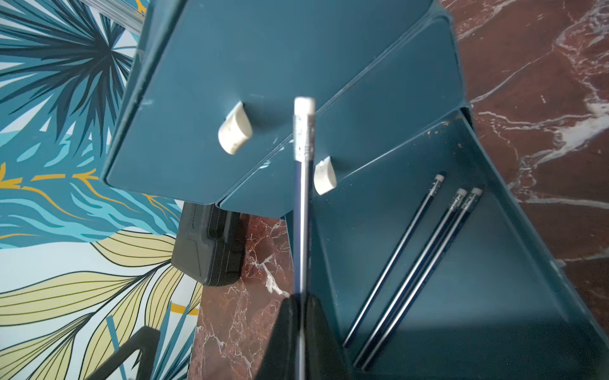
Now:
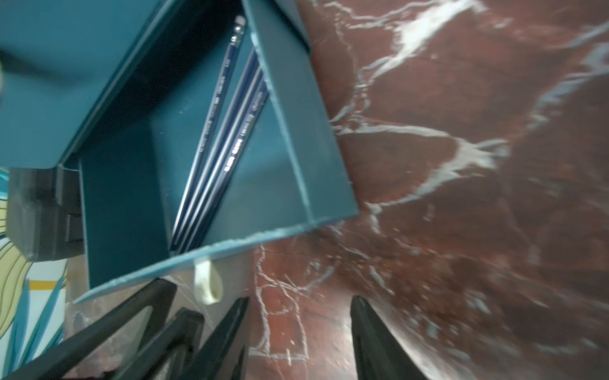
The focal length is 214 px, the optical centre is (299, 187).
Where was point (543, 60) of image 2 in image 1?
out of view
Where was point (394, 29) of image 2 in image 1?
[553, 132]
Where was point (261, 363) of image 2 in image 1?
out of view
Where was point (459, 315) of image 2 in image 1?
out of view
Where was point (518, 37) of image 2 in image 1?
out of view
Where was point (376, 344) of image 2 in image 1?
on the gripper
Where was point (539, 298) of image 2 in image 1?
out of view
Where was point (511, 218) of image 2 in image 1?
out of view
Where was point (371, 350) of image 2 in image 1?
on the gripper
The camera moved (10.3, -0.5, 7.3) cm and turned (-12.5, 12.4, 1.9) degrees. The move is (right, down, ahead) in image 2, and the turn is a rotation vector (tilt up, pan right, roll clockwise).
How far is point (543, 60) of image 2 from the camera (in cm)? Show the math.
In image 1: out of view, so can't triangulate
Depth by eye ≈ 8.6 cm
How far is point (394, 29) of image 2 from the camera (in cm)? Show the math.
In image 1: (553, 132)
Lens distortion: small, but non-square pixels can throw off triangulation
Depth by eye ≈ 11.5 cm
